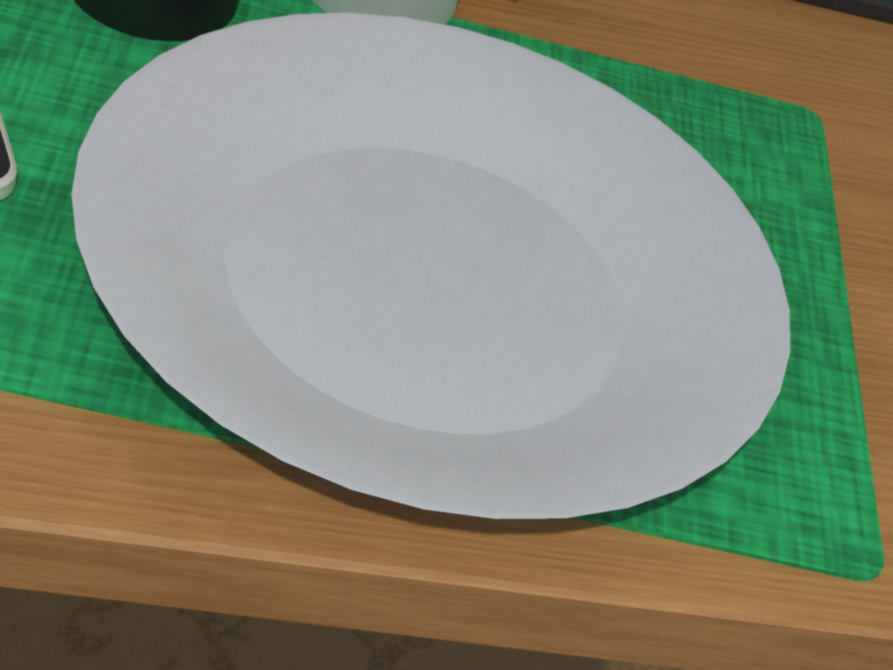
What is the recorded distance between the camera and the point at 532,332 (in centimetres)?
55.1

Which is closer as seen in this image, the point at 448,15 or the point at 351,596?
the point at 351,596

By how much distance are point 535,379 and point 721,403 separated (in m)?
0.055

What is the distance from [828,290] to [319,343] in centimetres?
18.5

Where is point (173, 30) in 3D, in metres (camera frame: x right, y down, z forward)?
(-0.092, -0.103, 0.614)

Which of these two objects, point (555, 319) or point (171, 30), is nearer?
point (555, 319)

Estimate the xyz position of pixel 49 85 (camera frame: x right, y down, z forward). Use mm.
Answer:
(-127, -80, 584)

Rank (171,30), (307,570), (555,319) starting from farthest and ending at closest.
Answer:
(171,30)
(555,319)
(307,570)

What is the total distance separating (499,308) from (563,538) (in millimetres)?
85

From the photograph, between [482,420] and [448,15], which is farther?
[448,15]

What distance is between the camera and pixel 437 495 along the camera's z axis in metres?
0.470

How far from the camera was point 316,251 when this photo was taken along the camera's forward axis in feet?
1.814

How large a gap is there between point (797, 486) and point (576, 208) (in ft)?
0.396

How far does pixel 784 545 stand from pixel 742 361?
5.8 cm

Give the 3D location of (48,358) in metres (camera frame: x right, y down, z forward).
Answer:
(-0.110, 0.006, 0.500)

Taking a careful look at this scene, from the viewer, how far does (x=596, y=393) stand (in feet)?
1.767

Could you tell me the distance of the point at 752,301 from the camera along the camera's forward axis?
562 mm

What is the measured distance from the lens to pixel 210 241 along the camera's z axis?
54.2 cm

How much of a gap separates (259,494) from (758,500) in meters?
0.147

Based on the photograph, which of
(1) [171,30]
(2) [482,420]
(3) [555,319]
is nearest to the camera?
(2) [482,420]

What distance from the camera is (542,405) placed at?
0.530 meters

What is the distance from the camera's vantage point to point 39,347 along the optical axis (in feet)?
1.648

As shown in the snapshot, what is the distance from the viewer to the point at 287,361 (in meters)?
0.517
